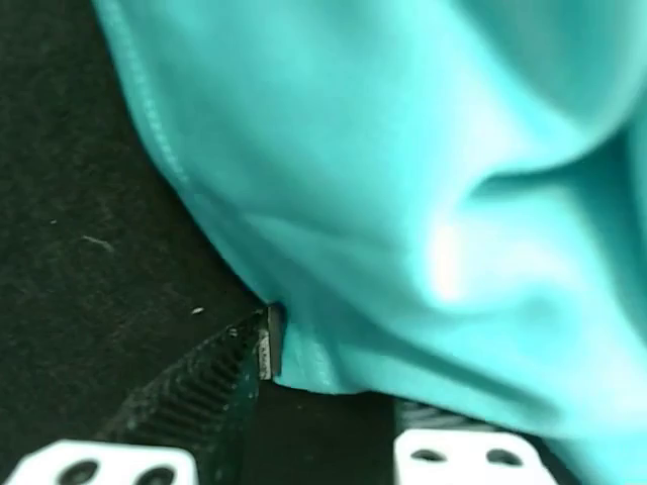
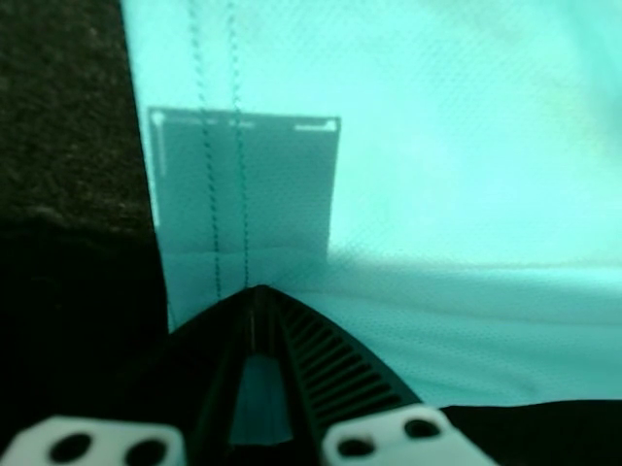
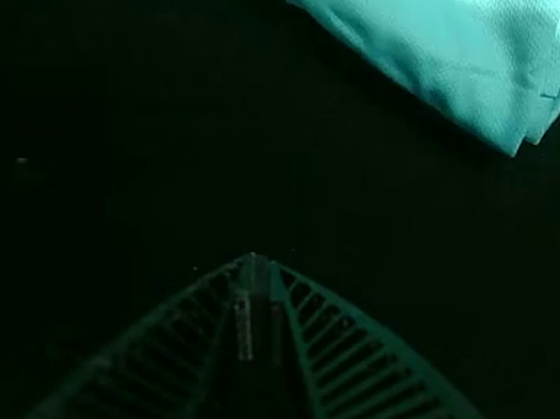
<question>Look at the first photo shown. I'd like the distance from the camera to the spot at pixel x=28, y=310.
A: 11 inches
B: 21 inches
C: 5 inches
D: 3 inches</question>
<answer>C: 5 inches</answer>
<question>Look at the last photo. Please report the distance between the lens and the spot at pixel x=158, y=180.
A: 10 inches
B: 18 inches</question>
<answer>A: 10 inches</answer>
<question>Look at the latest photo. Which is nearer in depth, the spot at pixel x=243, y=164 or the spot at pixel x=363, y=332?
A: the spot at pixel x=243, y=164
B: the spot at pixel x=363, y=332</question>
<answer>B: the spot at pixel x=363, y=332</answer>
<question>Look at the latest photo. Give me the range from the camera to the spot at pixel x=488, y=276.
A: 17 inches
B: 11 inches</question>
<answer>B: 11 inches</answer>
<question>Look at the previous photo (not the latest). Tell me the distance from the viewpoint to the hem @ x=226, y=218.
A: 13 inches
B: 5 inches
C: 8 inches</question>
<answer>B: 5 inches</answer>
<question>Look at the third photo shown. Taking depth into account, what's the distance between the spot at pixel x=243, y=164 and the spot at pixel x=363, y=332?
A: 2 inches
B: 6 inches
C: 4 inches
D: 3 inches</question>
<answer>B: 6 inches</answer>
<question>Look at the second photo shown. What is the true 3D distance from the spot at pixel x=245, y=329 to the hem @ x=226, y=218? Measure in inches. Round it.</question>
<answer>1 inch</answer>
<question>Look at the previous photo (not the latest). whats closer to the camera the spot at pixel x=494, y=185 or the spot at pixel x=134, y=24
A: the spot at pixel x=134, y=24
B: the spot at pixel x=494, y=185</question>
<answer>A: the spot at pixel x=134, y=24</answer>
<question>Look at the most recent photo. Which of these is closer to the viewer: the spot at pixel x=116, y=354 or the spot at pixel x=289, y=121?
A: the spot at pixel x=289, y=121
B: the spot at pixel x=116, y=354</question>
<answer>B: the spot at pixel x=116, y=354</answer>
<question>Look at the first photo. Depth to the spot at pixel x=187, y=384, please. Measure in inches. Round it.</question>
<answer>4 inches</answer>
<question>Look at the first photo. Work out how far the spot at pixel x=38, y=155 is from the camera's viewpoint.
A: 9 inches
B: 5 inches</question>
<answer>B: 5 inches</answer>
